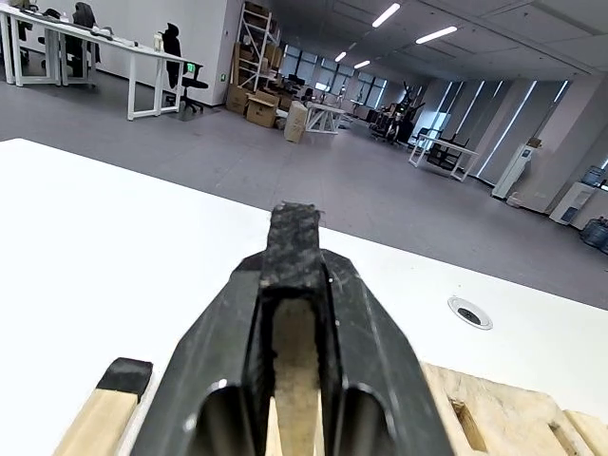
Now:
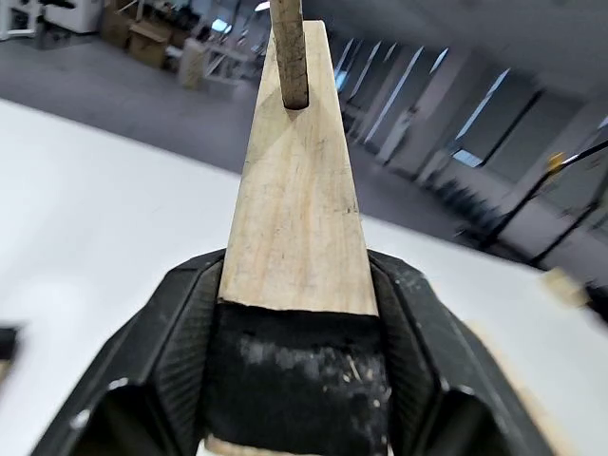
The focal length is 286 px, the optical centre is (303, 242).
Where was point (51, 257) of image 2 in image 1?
[170, 308]
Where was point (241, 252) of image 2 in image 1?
moved
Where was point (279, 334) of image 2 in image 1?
moved
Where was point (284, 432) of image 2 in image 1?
moved
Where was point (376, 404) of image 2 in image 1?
moved
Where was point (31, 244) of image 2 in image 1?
[157, 296]
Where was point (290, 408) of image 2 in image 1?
moved
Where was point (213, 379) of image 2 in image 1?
on the gripper
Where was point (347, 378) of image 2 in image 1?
moved
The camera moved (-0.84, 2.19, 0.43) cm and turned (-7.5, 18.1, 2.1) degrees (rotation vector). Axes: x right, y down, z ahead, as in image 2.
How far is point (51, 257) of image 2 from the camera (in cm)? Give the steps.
In image 1: (170, 308)
Lens distortion: small
With the camera's turn undone = (170, 308) rotated by (7.5, -18.1, -2.1) degrees = (45, 288)
Parallax in y = 288 - 257 = 31 px
Pixels from centre = 288 - 242 = 46 px
Depth = (focal length · move down - pixels from centre · move ahead) / parallax = (286 · 2.19 - 46 · 0.43) / 31 = (626.34 - 19.78) / 31 = 606.56 / 31 = 19.6 cm
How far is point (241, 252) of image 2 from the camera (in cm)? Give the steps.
In image 1: it moved, so can't triangulate
Depth ≈ 8.1 cm
